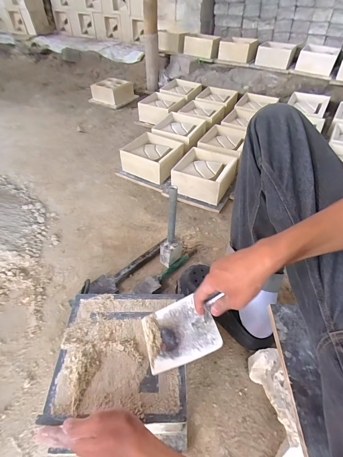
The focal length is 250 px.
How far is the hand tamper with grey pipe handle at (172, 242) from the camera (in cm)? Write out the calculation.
Edge pixels: (176, 187), (164, 266)
Actual size ~ 22.1 cm
Size in pixels = sqrt((176 - 164)**2 + (266 - 187)**2) = 80 px
Depth = focal length * actual size / size in pixels = 250 * 22.1 / 80 = 69.1 cm
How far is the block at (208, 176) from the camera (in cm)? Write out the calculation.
Edge pixels: (174, 166), (231, 184)
Actual size ~ 24.5 cm
Size in pixels = sqrt((231 - 174)**2 + (184 - 166)**2) = 60 px
Depth = focal length * actual size / size in pixels = 250 * 24.5 / 60 = 102.1 cm
